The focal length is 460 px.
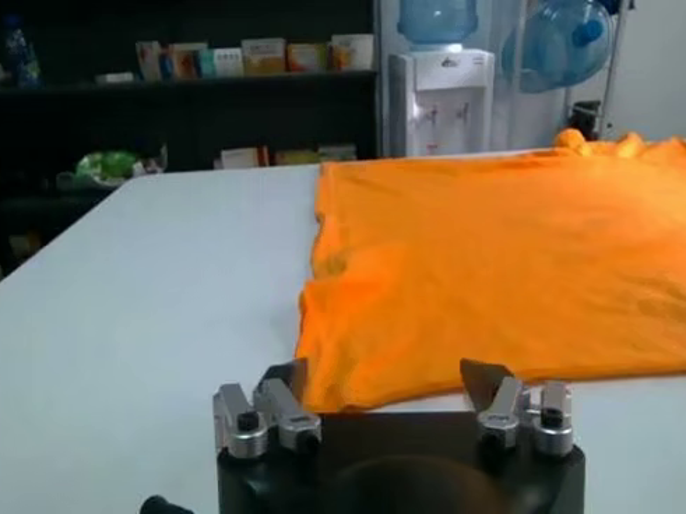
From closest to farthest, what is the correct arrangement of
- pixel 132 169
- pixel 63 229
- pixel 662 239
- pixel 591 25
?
pixel 662 239 → pixel 591 25 → pixel 132 169 → pixel 63 229

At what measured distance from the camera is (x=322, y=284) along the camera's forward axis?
315 mm

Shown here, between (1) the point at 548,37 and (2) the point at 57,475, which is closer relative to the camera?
(2) the point at 57,475

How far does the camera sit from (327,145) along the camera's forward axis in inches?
72.80

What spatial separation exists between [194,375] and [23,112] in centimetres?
197.6

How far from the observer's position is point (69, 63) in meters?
1.719

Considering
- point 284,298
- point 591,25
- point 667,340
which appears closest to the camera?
point 667,340

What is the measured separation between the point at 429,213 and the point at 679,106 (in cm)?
212.1

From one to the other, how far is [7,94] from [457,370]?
185.8cm

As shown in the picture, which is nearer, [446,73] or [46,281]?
[46,281]

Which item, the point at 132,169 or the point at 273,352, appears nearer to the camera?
the point at 273,352

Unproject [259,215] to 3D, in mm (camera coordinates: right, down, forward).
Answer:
(-86, -42, 479)

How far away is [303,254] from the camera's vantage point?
389mm

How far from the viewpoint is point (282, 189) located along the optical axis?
558 millimetres

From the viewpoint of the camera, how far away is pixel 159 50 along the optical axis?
1.685 meters

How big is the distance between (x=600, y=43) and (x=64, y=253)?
61.03 inches

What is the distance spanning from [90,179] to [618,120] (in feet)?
7.021

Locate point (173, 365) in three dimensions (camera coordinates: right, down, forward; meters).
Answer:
(-0.097, 0.063, 0.268)

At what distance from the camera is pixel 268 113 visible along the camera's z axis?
5.970ft

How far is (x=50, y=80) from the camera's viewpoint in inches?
68.52

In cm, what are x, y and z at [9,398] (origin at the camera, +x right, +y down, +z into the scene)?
(-18.0, 7.6, 25.2)

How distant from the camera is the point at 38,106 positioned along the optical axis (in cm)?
176.5

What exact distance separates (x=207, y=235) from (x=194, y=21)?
1.532 m
